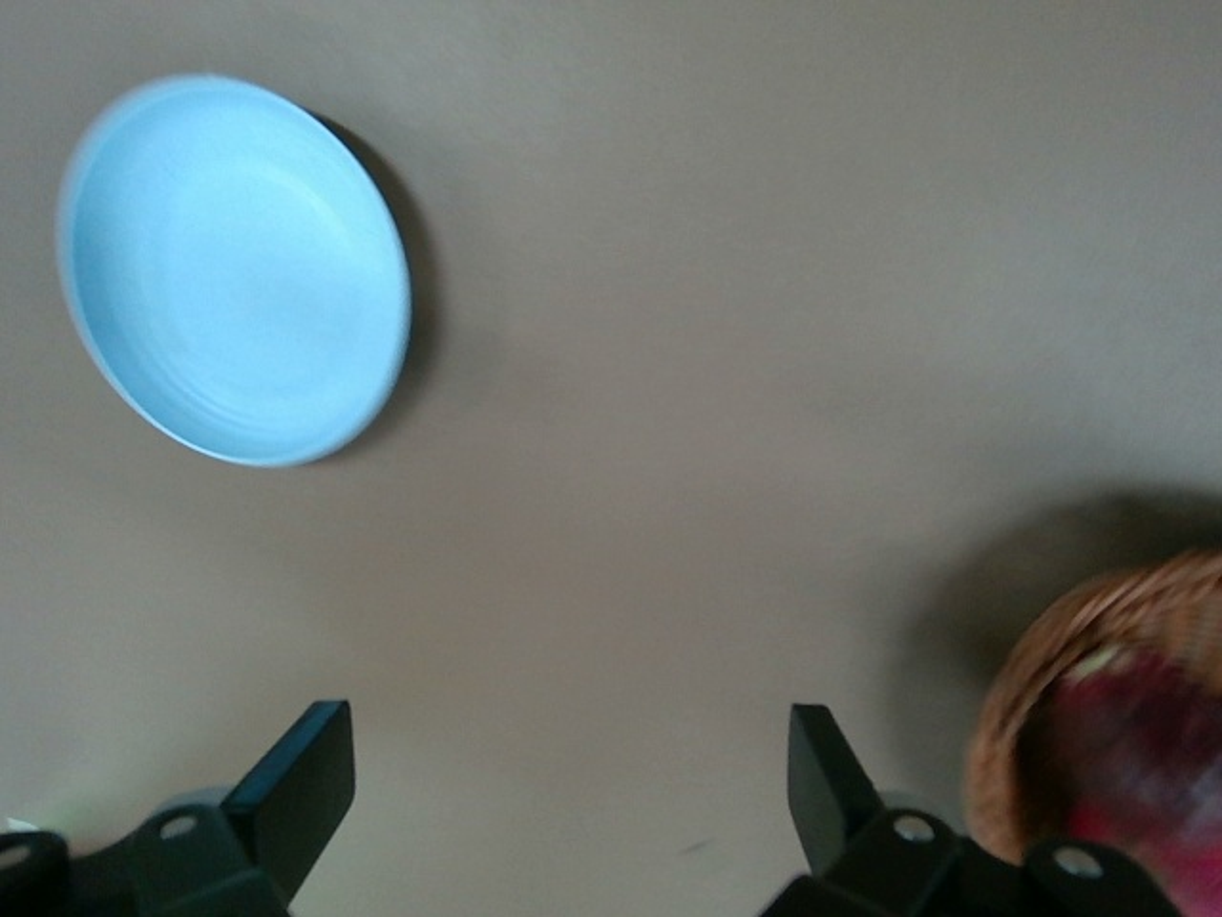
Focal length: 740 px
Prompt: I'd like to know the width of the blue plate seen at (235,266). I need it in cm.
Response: I'd say 20.3 cm.

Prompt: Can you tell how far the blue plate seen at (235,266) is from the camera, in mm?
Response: I'd estimate 407 mm.

